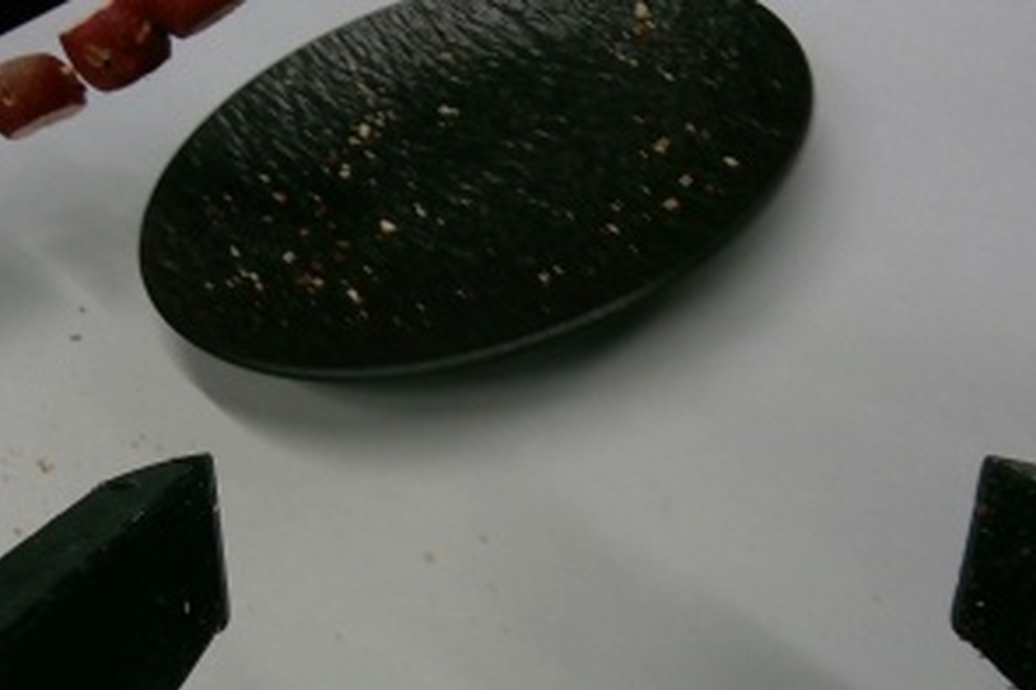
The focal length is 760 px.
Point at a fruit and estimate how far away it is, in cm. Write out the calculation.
Position in the image: (29, 92)
Endpoints: (13, 61), (44, 123)
Size in pixels = √((44 - 13)² + (123 - 61)²) = 69 px
True size ≈ 2.0 cm
Distance = focal length · true size / size in pixels = 760 · 2.0 / 69 = 22.0 cm
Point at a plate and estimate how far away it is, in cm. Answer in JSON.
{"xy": [477, 194], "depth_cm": 23.3}
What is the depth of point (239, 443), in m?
0.203
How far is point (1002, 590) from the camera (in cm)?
8.2
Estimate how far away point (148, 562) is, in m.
0.075
